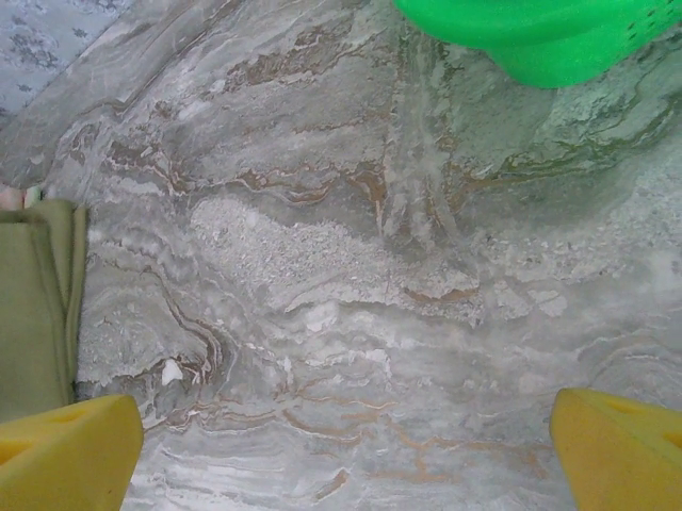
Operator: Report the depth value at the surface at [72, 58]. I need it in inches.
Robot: 19.5in.
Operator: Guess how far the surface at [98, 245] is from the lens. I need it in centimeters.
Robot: 38.5cm.
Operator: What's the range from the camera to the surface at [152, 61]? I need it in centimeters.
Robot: 40.8cm.
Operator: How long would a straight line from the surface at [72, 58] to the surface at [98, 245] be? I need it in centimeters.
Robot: 27.3cm.
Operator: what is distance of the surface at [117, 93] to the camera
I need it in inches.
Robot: 16.9in.
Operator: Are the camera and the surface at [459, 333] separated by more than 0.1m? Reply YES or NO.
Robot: YES.
